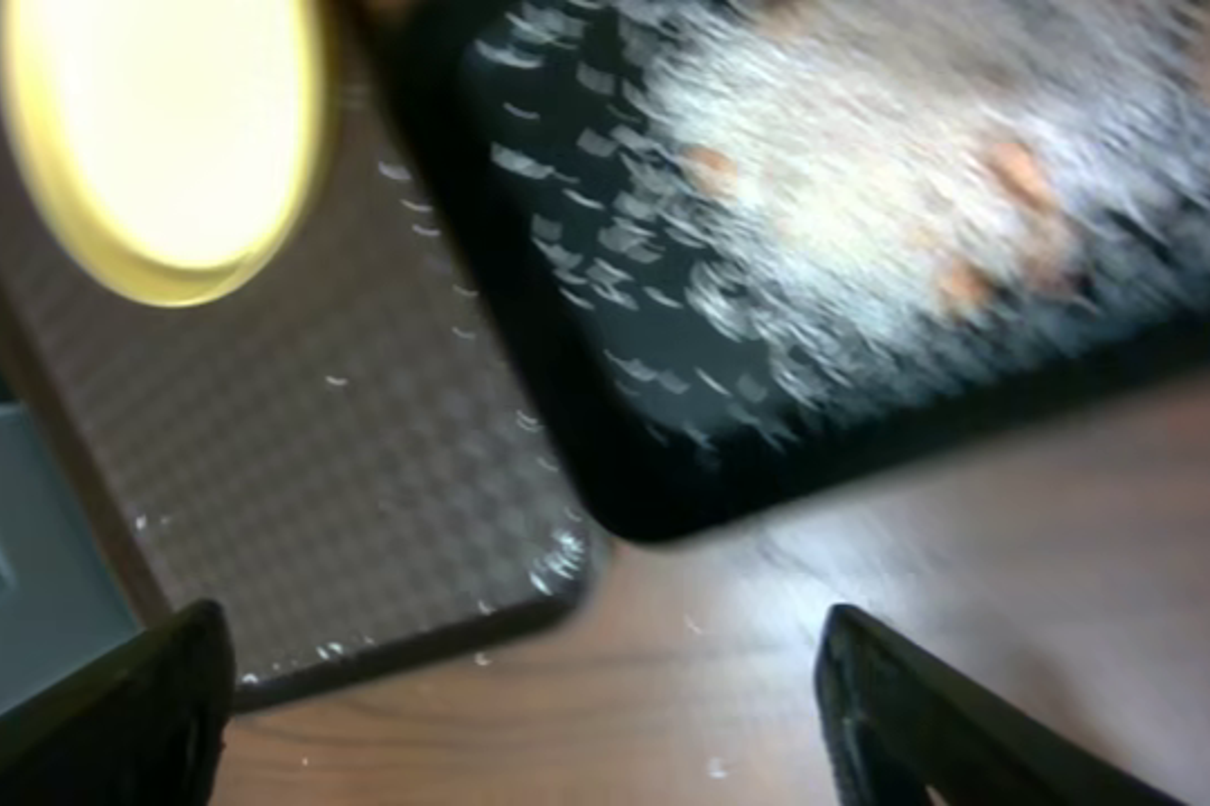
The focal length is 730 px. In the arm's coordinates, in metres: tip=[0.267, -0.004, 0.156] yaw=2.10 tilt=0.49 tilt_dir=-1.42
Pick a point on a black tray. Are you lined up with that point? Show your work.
Black tray: at (680, 466)
Spot straight below the gripper: (741, 393)
Gap right in the image ≈ -0.018 m
Gap up in the image ≈ -0.029 m
Image right, in the arm's axes = (cos(yaw), sin(yaw)) = (cos(2.10), sin(2.10)) = (-0.505, 0.863)
Image up, in the arm's axes = (-sin(yaw), cos(yaw)) = (-0.863, -0.505)
Move = gap right × image right + gap up × image up = -0.018 × (-0.505, 0.863) + (-0.029) × (-0.863, -0.505) = (0.034, -0.001) m
Goal = tip + move = (0.267, -0.004) + (0.034, -0.001) = (0.301, -0.005) m
Length of the move = √(0.034² + (-0.001)²) = 0.034 m
Lined up (within 0.02 m)? 0.034 ≥ 0.02, so no
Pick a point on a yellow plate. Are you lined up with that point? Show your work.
Yellow plate: at (160, 90)
Spot straight below the gripper: (741, 393)
Gap right in the image ≈ -0.255 m
Gap up in the image ≈ 0.109 m
Image right, in the arm's axes = (cos(yaw), sin(yaw)) = (cos(2.10), sin(2.10)) = (-0.505, 0.863)
Image up, in the arm's axes = (-sin(yaw), cos(yaw)) = (-0.863, -0.505)
Move = gap right × image right + gap up × image up = -0.255 × (-0.505, 0.863) + 0.109 × (-0.863, -0.505) = (0.035, -0.275) m
Goal = tip + move = (0.267, -0.004) + (0.035, -0.275) = (0.302, -0.279) m
Length of the move = √(0.035² + (-0.275)²) = 0.277 m
Lined up (within 0.02 m)? 0.277 ≥ 0.02, so no
